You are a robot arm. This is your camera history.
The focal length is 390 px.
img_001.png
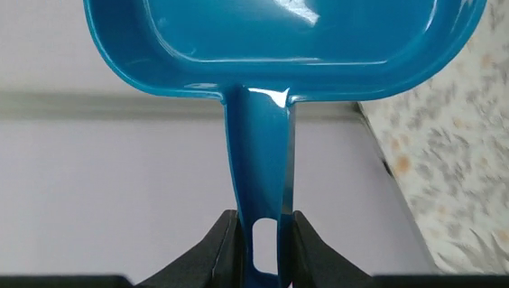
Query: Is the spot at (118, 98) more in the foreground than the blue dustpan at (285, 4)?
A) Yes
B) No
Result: B) No
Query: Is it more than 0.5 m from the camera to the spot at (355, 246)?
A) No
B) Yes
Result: B) Yes
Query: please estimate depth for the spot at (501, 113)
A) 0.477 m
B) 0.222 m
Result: A) 0.477 m
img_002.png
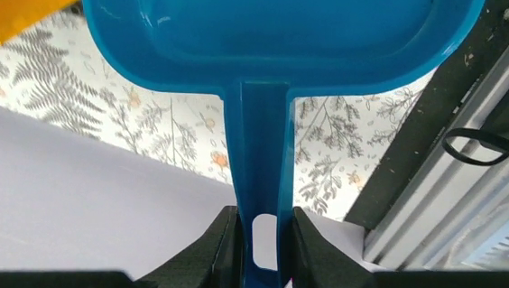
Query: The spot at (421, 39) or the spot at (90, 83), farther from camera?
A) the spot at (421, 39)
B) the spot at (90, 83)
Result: B) the spot at (90, 83)
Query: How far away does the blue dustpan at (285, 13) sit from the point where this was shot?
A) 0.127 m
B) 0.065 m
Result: A) 0.127 m
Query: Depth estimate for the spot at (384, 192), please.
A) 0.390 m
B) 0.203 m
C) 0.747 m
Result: A) 0.390 m
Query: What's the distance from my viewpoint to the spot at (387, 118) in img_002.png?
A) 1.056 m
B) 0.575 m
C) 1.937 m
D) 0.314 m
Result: D) 0.314 m
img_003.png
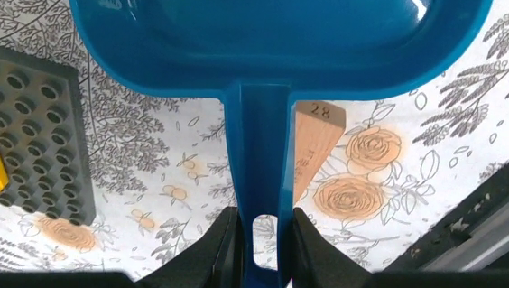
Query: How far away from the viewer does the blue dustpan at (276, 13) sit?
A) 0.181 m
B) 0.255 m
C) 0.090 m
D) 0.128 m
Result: D) 0.128 m
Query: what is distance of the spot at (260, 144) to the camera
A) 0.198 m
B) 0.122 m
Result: B) 0.122 m
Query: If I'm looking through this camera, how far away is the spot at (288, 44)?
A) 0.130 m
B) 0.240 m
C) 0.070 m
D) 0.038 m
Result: A) 0.130 m
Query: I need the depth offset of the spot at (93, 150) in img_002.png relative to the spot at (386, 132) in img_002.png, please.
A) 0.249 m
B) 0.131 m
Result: B) 0.131 m
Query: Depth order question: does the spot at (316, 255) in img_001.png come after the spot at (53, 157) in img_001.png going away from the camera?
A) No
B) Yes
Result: A) No
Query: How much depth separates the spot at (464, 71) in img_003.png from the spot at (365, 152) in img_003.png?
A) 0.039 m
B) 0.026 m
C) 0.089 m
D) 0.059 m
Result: A) 0.039 m
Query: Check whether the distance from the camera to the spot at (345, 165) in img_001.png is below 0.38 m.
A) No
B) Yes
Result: A) No
